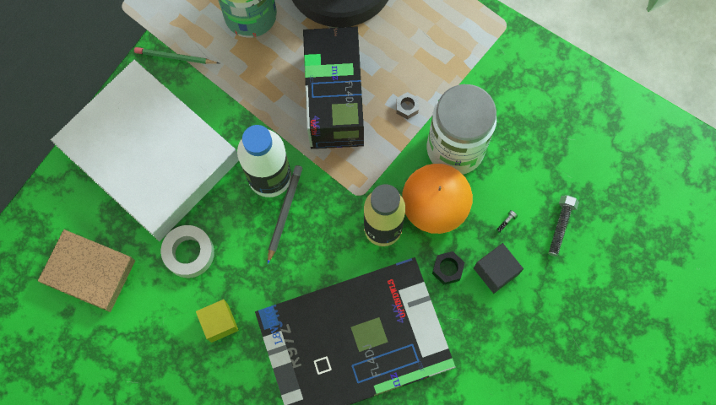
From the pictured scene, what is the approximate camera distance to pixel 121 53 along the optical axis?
1896 mm

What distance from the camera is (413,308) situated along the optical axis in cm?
103.5

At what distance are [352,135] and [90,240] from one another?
1.045 feet

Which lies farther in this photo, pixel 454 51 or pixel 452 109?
pixel 454 51

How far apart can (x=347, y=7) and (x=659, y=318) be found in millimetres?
508

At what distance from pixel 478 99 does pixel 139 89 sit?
1.289 feet

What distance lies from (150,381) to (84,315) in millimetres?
108

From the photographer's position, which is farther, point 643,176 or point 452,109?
point 643,176

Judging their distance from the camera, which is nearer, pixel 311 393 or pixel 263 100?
pixel 311 393

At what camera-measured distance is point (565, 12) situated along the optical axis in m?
1.945

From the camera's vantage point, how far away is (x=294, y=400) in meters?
1.010

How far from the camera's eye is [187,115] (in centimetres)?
107.3

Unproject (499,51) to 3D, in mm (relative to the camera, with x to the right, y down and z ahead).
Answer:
(172, -184, 1132)

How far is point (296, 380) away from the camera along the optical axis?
3.332 feet

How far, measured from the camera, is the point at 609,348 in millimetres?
1037

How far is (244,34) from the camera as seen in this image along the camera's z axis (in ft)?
3.686

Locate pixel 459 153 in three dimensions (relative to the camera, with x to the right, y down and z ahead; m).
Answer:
(0.110, -0.053, 1.010)
